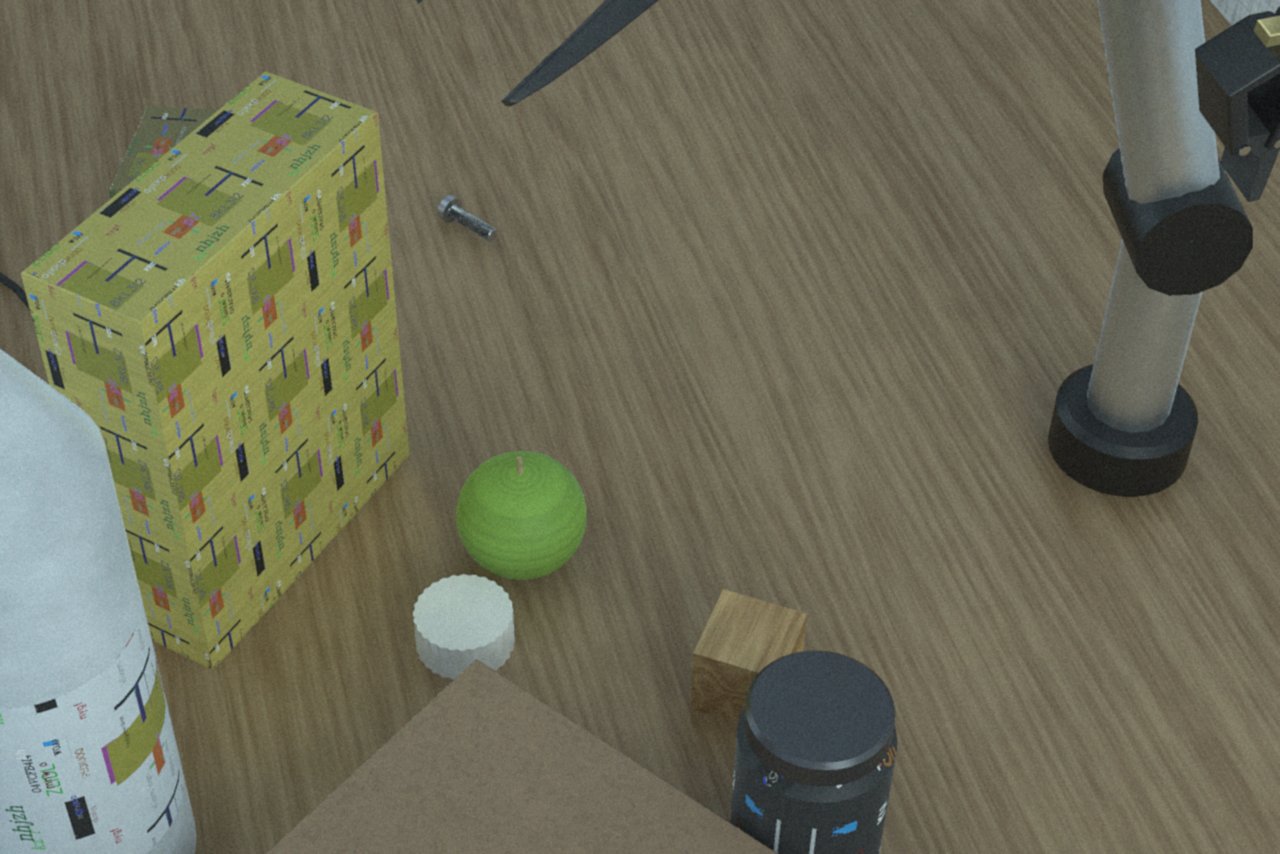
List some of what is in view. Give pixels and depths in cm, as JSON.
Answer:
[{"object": "jar", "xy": [815, 756], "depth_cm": 80.8}, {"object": "block", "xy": [740, 650], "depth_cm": 91.9}]

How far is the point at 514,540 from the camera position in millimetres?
963

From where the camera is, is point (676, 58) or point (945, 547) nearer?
point (945, 547)

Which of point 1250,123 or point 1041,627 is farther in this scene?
point 1041,627

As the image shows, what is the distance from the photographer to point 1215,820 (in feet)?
2.974

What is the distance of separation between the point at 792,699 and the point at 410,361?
0.367m

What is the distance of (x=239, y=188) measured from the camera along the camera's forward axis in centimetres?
86.8

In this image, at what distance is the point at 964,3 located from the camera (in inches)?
53.72

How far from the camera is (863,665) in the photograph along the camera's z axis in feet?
2.757

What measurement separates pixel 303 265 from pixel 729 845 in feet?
1.008

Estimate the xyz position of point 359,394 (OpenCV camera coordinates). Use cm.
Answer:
(-13.4, -1.5, 98.8)

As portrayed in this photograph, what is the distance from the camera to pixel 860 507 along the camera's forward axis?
1038 mm

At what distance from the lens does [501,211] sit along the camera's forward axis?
120.3 centimetres

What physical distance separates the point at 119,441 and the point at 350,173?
0.153m

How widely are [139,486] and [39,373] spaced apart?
244 millimetres

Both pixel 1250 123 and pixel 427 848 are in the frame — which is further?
pixel 427 848

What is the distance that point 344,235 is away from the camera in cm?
92.2

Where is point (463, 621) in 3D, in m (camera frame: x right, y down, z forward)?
(-0.081, 0.090, 0.953)
